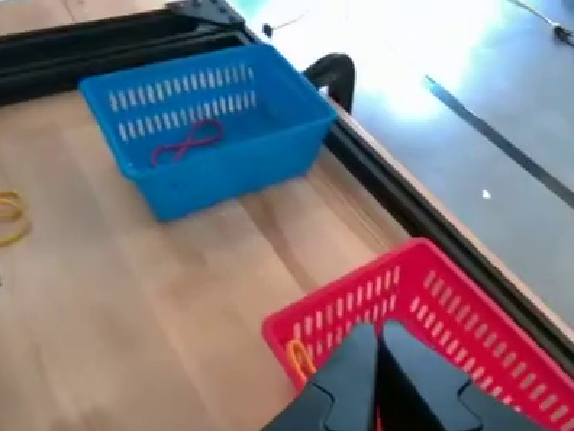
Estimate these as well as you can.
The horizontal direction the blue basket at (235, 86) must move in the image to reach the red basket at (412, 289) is right.
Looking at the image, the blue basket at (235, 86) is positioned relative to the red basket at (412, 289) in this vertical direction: up.
